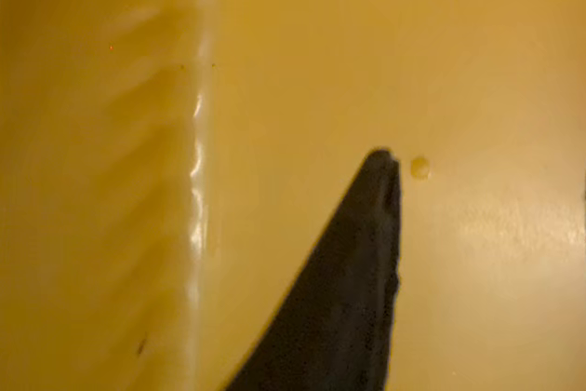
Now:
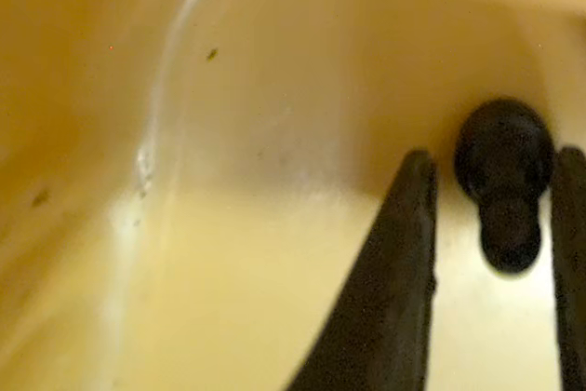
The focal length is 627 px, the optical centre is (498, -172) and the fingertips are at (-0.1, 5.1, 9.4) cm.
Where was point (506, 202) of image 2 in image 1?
out of view
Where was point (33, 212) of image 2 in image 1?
out of view
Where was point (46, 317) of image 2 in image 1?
[176, 0]
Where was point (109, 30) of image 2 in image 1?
out of view
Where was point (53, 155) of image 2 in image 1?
out of view
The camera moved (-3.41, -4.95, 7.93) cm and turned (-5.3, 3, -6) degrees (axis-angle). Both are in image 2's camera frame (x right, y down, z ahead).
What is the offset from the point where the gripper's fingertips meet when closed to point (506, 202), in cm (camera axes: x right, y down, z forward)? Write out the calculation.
In image 1: out of view, so can't triangulate
Depth ≈ 8.8 cm
Right of the camera ≈ 0.1 cm
Down from the camera ≈ 4.9 cm
Offset = (right, down, depth) − fingertips = (0.1, 4.9, 8.8) − (-0.1, 5.1, 9.4) = (0.2, -0.2, -0.6) cm
Between the fingers? yes
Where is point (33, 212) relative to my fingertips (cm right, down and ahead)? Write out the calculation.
In image 1: out of view, so can't triangulate
Depth ≈ 8.8 cm
Right of the camera ≈ -6.6 cm
Down from the camera ≈ 5.1 cm
Offset = (right, down, depth) − fingertips = (-6.6, 5.1, 8.8) − (-0.1, 5.1, 9.4) = (-6.5, 0.0, -0.6) cm
Between the fingers? no
